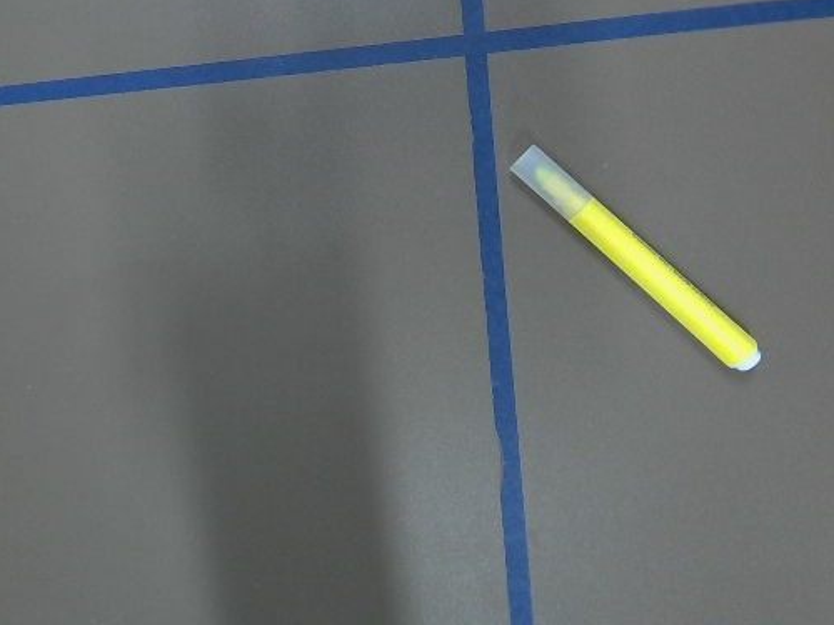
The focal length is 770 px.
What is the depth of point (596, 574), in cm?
34.7
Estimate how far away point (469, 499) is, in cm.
35.6
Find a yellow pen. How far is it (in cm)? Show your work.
Location: (706, 320)
Edges: (522, 155), (755, 365)
Size in pixels = √((755 − 522)² + (365 − 155)²) = 314 px
True size ≈ 13.4 cm
Distance = focal length × true size ÷ size in pixels = 770 × 13.4 ÷ 314 = 32.9 cm
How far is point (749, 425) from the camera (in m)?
0.340
